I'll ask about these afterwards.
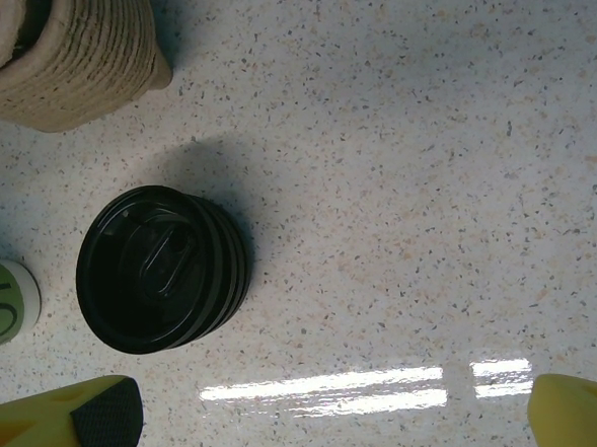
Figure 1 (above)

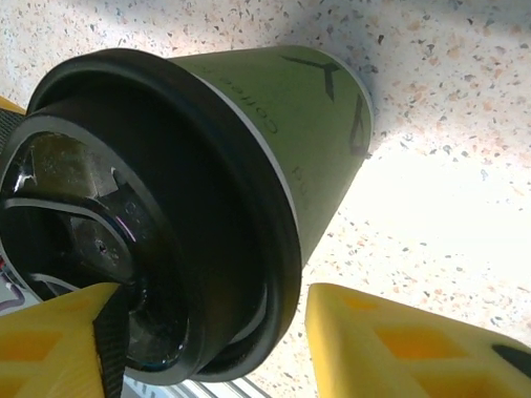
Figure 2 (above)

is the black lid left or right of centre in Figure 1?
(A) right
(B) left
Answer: (B)
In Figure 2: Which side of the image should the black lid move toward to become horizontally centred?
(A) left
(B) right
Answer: (B)
